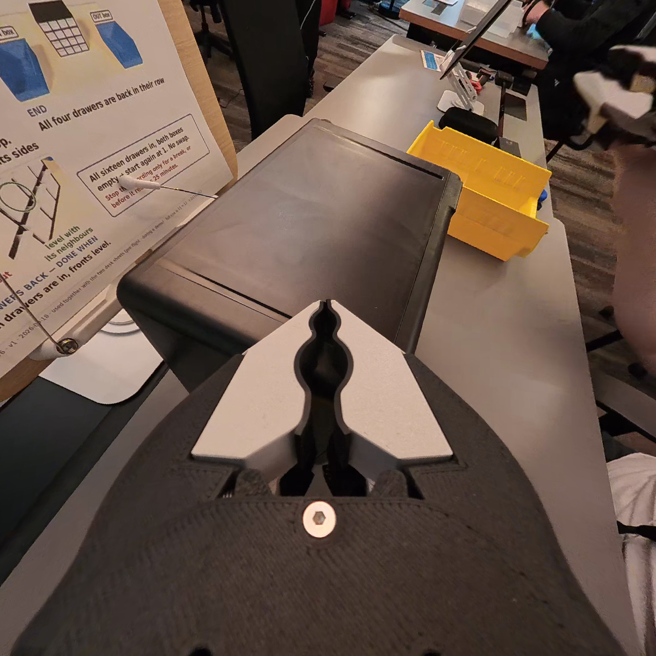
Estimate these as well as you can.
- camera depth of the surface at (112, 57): 197 millimetres
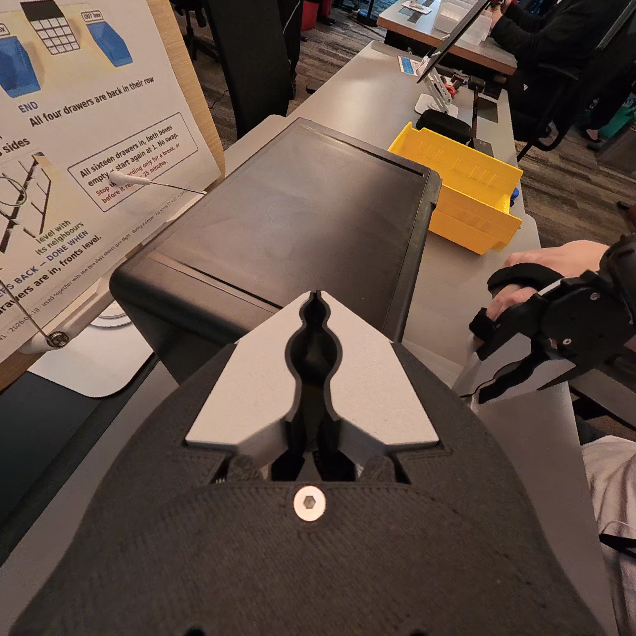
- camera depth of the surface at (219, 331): 139 millimetres
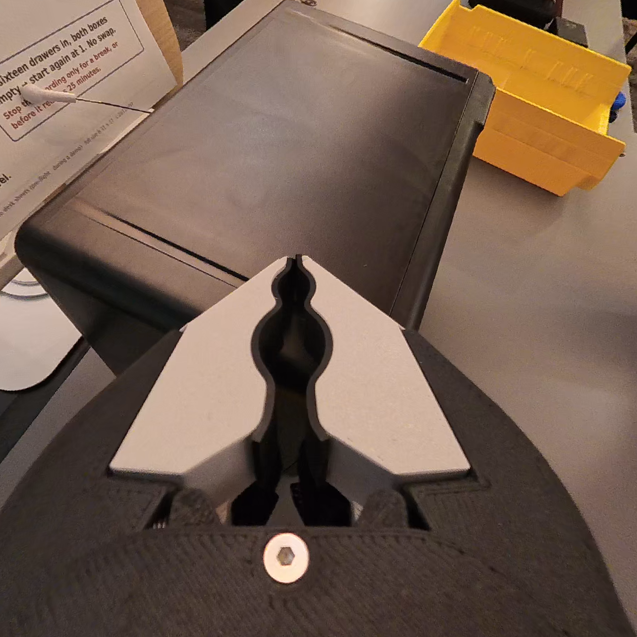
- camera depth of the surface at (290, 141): 189 millimetres
